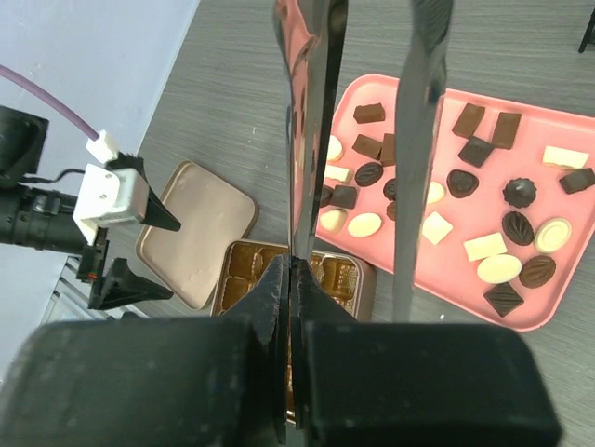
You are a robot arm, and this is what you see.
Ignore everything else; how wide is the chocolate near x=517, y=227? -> 2.4 cm
